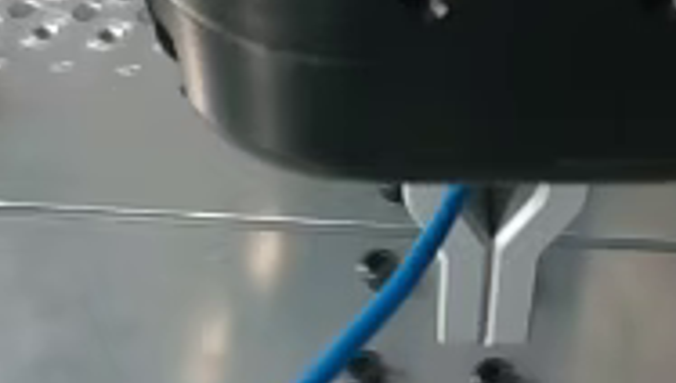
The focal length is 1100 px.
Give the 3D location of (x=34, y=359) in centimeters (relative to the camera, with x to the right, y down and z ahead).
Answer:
(-7.2, 4.0, 26.5)

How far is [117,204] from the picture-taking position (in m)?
0.296

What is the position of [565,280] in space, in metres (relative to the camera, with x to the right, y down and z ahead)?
(0.056, 0.022, 0.268)

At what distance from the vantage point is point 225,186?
29.7cm

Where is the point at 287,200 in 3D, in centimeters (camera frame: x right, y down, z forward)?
(-1.3, 0.2, 29.2)

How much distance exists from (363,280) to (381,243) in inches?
0.51

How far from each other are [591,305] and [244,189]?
0.097 m

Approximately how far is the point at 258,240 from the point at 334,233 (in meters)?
0.020

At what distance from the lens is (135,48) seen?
0.336 meters

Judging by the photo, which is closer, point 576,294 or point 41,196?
point 576,294

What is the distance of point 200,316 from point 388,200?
0.191ft

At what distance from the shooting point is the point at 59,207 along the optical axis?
0.297m

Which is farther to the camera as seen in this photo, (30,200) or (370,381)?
(30,200)

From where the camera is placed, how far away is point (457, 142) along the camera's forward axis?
3.37 inches

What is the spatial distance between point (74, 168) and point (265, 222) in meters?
0.058

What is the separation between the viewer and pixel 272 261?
10.97 inches

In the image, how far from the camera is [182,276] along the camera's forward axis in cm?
27.8

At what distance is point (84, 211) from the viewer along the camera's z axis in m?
0.295

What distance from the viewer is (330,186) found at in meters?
0.295

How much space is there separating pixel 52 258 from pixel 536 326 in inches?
4.88
